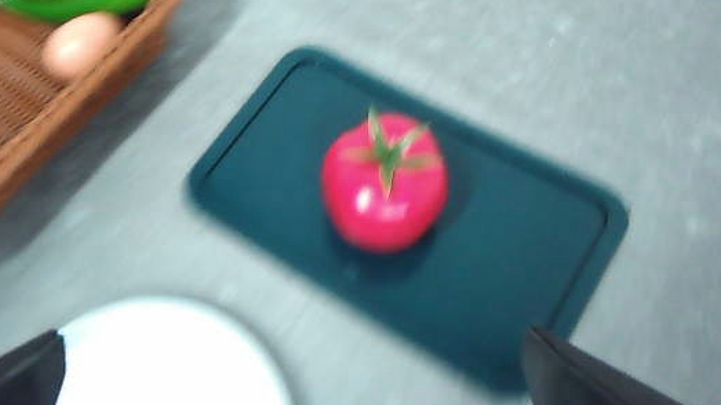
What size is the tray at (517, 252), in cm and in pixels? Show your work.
Real size ~ 26.4 cm
Opposite edges: (241, 109), (580, 309)
Size in the image = sqrt((580 - 241)**2 + (309 - 109)**2) = 394 px
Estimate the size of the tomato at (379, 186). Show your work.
Real size ~ 8.0 cm
Opposite edges: (337, 229), (431, 135)
Size in the image = sqrt((431 - 337)**2 + (229 - 135)**2) = 133 px
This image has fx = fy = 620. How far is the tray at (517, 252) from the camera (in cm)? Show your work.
Distance = focal length * real size / size in the image = 620 * 26.4 / 394 = 41.5 cm
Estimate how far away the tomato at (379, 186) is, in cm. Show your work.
Distance = focal length * real size / size in the image = 620 * 8.0 / 133 = 37.3 cm
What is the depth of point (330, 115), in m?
0.457
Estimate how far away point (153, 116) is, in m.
0.470
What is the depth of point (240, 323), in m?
0.400
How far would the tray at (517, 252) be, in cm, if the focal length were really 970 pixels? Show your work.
Distance = focal length * real size / size in the image = 970 * 26.4 / 394 = 65.0 cm
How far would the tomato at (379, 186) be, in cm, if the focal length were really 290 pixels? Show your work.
Distance = focal length * real size / size in the image = 290 * 8.0 / 133 = 17.4 cm
